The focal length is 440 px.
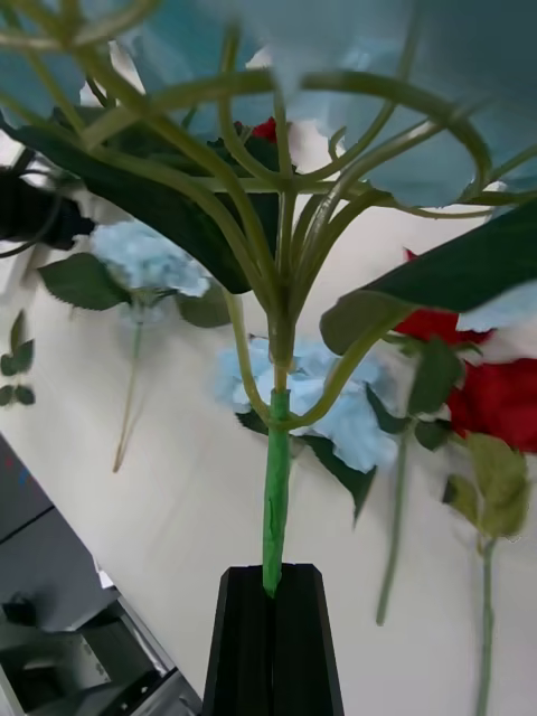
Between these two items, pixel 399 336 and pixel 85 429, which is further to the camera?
pixel 85 429

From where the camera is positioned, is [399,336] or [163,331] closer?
[399,336]

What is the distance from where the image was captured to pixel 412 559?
36.1 centimetres

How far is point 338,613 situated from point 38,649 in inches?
17.47

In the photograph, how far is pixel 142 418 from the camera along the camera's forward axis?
539 mm

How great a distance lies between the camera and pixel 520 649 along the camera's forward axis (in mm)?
318

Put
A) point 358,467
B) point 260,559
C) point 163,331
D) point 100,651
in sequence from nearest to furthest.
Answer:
point 358,467 → point 260,559 → point 163,331 → point 100,651

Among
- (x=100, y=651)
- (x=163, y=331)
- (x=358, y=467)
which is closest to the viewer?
(x=358, y=467)

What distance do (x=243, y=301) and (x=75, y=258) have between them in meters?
0.197

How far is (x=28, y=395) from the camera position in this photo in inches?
26.50

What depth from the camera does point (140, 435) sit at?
1.769 ft

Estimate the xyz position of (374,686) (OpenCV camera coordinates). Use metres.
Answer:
(0.095, 0.278, 0.370)

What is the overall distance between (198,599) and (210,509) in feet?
0.324

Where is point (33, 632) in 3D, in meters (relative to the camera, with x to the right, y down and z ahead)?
(-0.312, 0.372, 0.591)

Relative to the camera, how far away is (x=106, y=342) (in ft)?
1.922

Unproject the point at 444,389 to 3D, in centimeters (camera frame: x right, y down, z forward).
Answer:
(12.4, 2.1, 29.8)

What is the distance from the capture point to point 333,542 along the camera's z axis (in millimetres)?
398

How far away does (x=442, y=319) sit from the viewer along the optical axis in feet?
1.036

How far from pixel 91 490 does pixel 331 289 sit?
0.412 meters

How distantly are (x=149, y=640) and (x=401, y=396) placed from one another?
0.658 m

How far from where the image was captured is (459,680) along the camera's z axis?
336 mm

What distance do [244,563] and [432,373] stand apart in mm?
285

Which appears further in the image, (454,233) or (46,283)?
(46,283)
